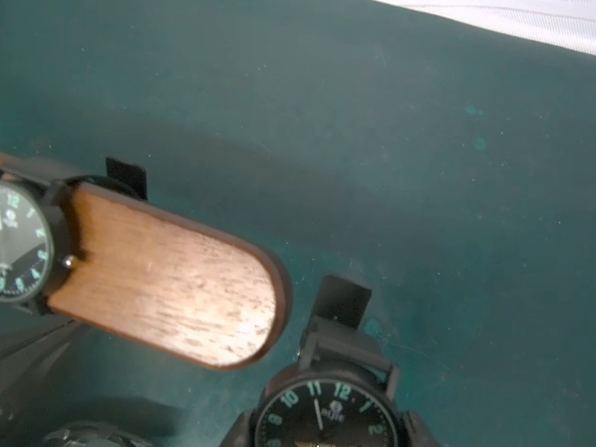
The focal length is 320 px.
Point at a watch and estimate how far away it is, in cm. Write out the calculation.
Position in the image: (327, 417)
Edges: (255, 412), (397, 412)
Apparent size = 397 - 255 = 142 px
Actual size ≈ 3.9 cm
Depth = focal length × actual size / apparent size = 320 × 3.9 / 142 = 8.8 cm
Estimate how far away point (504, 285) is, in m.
0.296
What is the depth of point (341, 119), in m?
0.348
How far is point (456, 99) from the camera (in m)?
0.370
